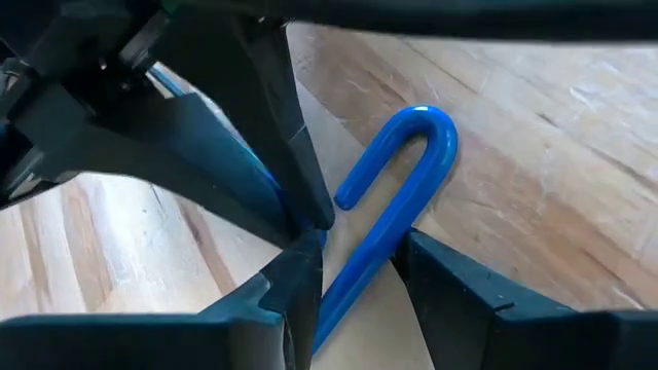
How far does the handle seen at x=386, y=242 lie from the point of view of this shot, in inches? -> That's 4.3 in.
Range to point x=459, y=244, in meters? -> Maybe 0.101 m.
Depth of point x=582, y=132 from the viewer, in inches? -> Its depth is about 3.6 in.
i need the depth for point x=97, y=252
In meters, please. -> Somewhere near 0.191 m.
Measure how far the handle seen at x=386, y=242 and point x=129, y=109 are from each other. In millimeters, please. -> About 90 mm.
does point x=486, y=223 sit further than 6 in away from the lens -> no
